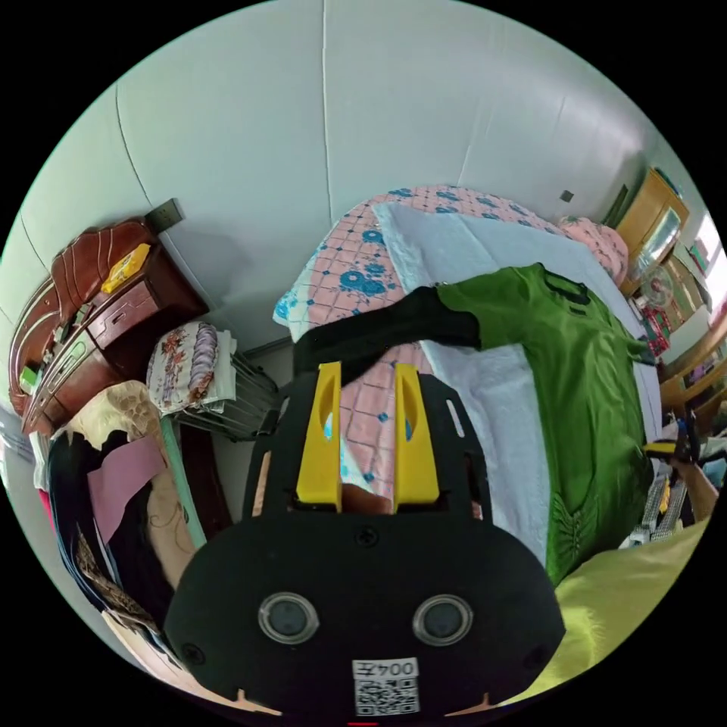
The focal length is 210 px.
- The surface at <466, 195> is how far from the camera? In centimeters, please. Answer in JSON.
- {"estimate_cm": 57.1}
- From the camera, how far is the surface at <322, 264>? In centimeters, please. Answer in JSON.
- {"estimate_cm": 36.9}
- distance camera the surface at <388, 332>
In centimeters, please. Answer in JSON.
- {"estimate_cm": 29.6}
